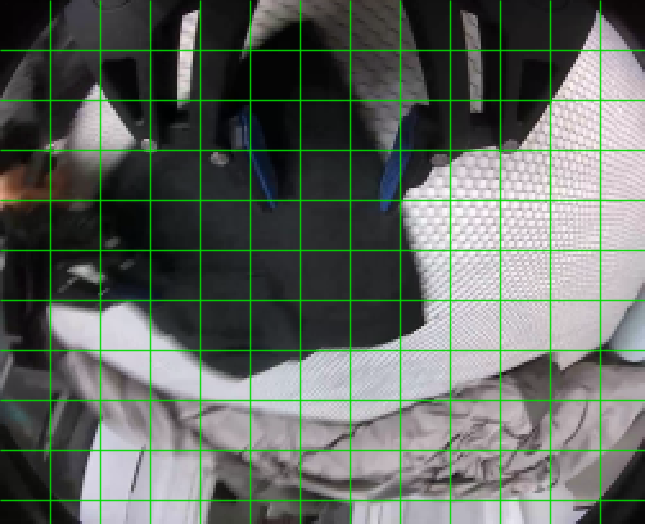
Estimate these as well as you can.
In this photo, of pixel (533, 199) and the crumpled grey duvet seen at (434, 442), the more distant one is the crumpled grey duvet seen at (434, 442).
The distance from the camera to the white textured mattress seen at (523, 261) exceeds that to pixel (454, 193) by 2.9 centimeters.
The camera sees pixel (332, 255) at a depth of 15.8 centimeters.
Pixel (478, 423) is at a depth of 39.7 centimeters.
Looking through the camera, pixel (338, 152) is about 12.4 centimeters away.
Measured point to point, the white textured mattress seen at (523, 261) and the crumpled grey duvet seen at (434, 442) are 50.6 centimeters apart.
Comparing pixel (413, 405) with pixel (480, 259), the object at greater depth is pixel (413, 405).
